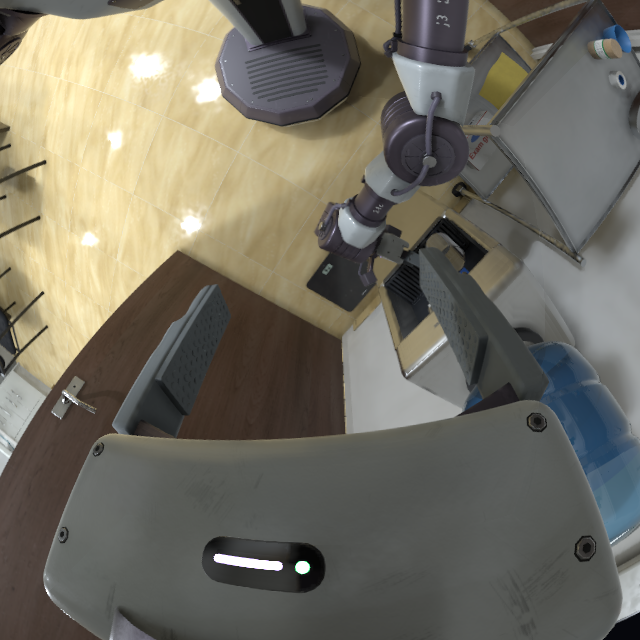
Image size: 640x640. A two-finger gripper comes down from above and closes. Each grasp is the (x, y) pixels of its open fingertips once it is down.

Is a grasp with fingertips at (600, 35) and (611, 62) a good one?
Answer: Yes

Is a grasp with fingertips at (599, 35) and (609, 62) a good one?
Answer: Yes

